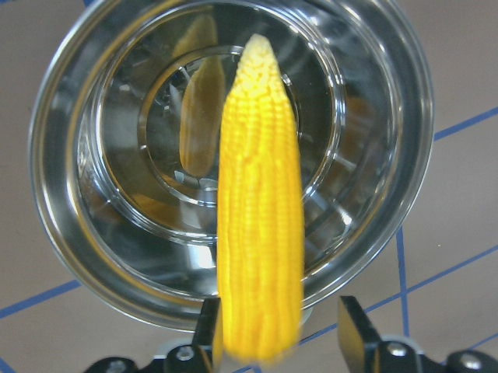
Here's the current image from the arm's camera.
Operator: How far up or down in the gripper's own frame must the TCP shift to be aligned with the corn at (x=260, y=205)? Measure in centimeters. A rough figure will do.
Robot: up 4
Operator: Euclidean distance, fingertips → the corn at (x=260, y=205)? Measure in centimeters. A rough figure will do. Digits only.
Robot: 7
